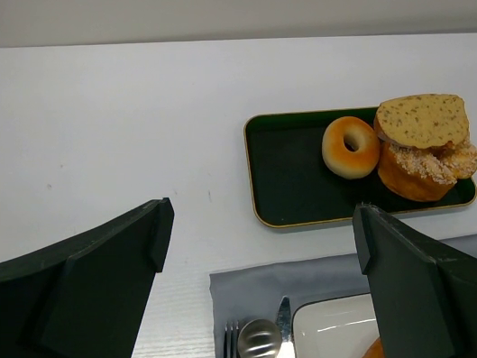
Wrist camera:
**What is the remaining forward travel for the fingers to reach the dark tray at [296, 192]?
(A) 39 cm (B) 21 cm**
B

**How big is the sideways gap from the hand to the donut at [350, 147], and which way?
(A) 11 cm right (B) 11 cm left**
A

**What is the lateral distance, with direction, from the gripper tips to the dark tray at [296, 192]?
(A) 3 cm left (B) 3 cm right**
B

**The bread at [424, 120]: still ahead of the fingertips after they advance 50 cm in the direction they face?
(A) Yes (B) No**
B

